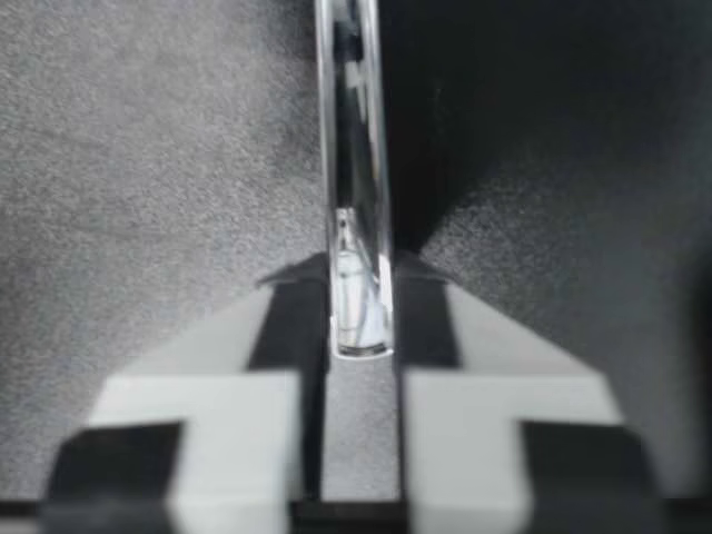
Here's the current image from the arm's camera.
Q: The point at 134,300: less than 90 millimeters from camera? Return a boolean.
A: false
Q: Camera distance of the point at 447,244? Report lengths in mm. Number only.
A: 165
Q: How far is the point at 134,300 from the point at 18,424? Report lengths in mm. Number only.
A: 75
